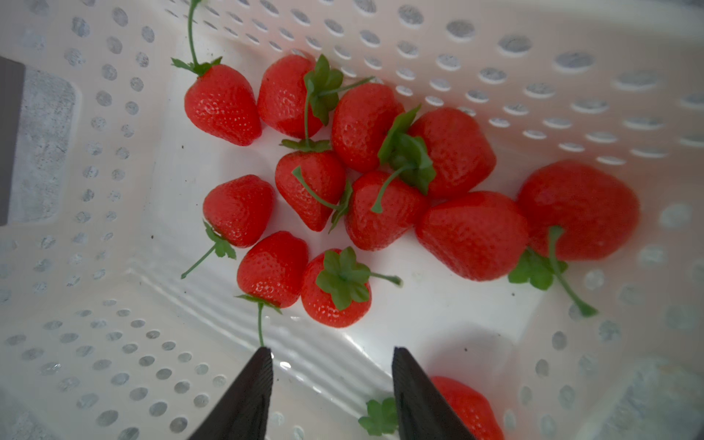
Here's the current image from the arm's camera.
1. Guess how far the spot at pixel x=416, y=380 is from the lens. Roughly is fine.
7 cm
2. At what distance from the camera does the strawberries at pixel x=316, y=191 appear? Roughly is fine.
13 cm
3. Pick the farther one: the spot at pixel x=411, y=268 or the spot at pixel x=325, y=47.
the spot at pixel x=411, y=268
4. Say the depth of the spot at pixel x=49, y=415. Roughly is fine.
12 cm
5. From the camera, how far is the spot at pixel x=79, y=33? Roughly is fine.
13 cm
